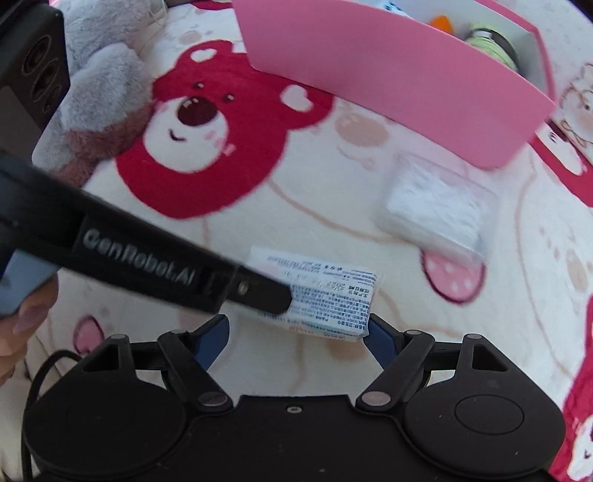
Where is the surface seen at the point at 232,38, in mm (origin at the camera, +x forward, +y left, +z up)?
(277, 82, 291)

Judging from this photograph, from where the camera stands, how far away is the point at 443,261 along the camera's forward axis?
0.181 metres

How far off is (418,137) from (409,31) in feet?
0.336

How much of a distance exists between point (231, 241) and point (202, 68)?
9.16 inches

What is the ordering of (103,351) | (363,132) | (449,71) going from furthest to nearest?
1. (363,132)
2. (449,71)
3. (103,351)

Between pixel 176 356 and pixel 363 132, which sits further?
pixel 363 132

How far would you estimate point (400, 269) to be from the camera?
0.599ft

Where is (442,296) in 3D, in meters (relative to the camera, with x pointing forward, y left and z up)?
(0.174, -0.104, -0.027)

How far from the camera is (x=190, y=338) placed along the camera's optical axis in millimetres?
99

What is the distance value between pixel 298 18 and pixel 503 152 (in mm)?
195

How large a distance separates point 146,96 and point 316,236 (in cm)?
23.6

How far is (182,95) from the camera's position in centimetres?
24.8

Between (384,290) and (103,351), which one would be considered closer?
(103,351)

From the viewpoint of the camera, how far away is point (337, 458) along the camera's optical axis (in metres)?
0.040

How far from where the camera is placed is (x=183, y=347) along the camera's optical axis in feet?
0.264

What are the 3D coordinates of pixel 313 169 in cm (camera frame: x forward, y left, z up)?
(21.0, -1.5, 6.8)

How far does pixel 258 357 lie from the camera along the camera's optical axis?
0.167 metres

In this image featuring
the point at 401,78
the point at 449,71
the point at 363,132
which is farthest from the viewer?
the point at 363,132

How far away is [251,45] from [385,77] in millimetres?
134

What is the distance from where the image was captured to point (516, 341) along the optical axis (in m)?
0.153

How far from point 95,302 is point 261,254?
0.151m

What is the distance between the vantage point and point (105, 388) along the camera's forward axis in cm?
5.2
